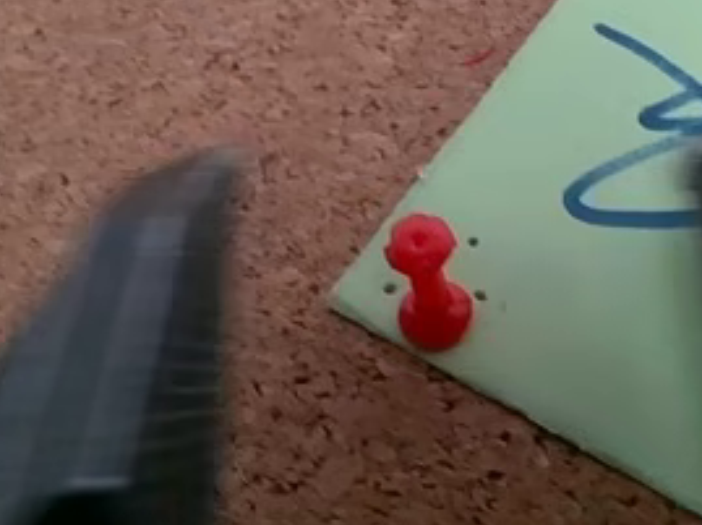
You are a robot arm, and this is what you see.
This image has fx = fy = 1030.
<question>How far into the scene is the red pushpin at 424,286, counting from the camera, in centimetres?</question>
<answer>Close to 10.1 centimetres.</answer>
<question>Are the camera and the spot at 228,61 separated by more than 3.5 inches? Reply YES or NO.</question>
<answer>YES</answer>
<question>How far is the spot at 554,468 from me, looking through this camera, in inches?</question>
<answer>Estimated at 3.8 inches.</answer>
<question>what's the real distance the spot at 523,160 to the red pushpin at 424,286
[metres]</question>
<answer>Looks like 0.024 metres.</answer>
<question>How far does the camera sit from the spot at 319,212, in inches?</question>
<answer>Roughly 4.6 inches.</answer>
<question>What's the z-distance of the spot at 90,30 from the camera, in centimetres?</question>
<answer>It's 14.0 centimetres away.</answer>
